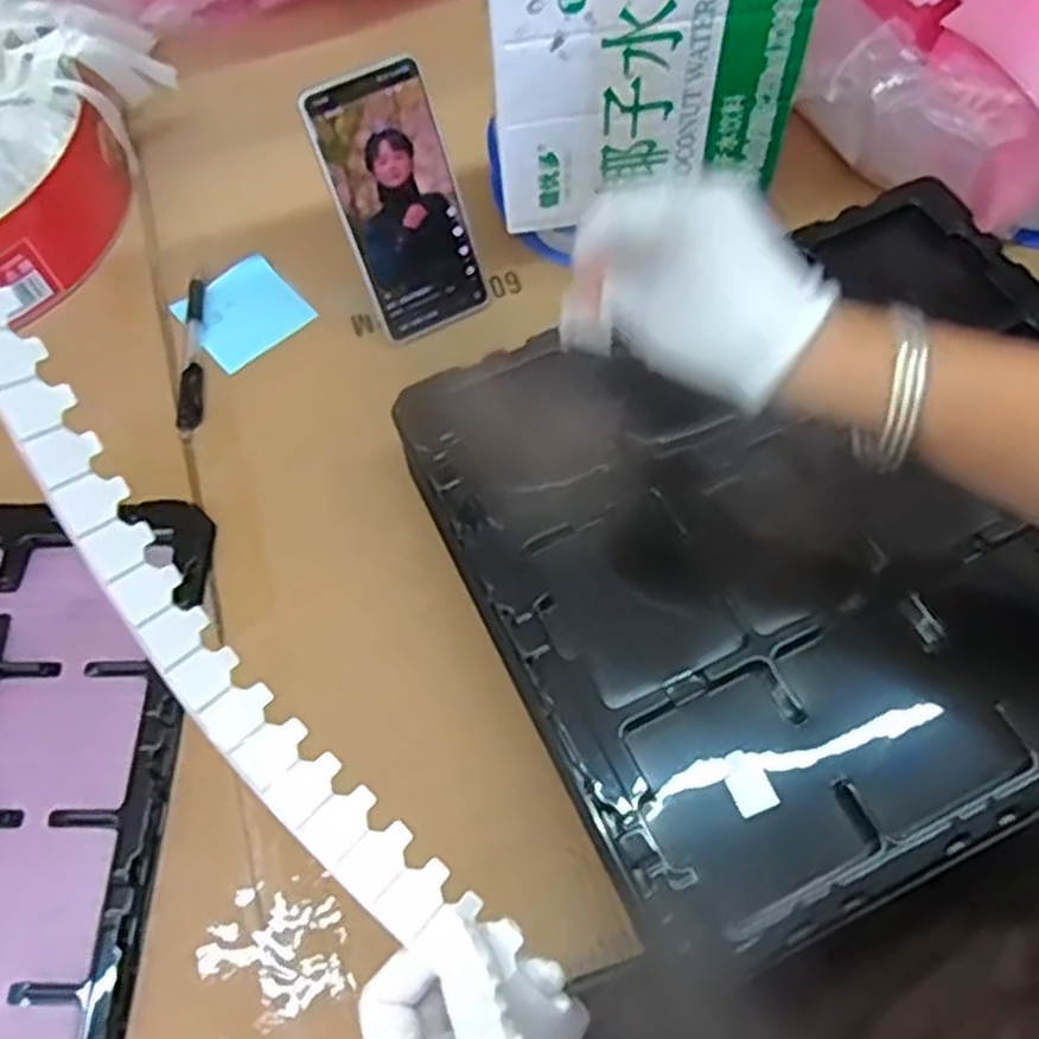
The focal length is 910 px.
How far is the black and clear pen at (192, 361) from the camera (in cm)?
63.0
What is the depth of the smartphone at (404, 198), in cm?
59.1
